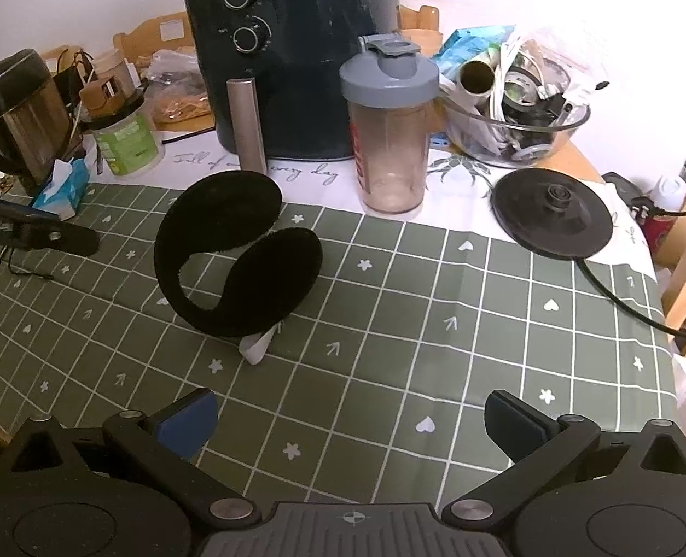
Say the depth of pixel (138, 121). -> Roughly 52.2 centimeters.
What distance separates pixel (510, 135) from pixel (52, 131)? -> Best guess: 74.0 centimeters.
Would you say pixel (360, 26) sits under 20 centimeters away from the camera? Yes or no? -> No.
